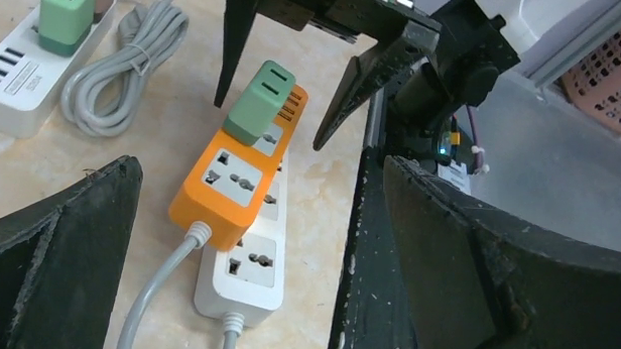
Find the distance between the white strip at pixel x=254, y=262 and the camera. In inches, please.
Around 11.2 in.
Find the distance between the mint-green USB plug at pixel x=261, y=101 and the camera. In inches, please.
Around 10.9 in.
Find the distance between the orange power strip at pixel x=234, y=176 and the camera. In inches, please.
Around 11.1 in.
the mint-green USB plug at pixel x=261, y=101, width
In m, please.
Around 0.026 m.
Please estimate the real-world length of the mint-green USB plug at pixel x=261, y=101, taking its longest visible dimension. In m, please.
Around 0.058 m.
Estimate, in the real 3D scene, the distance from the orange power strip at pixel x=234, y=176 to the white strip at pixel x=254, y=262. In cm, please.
Around 5.9 cm.
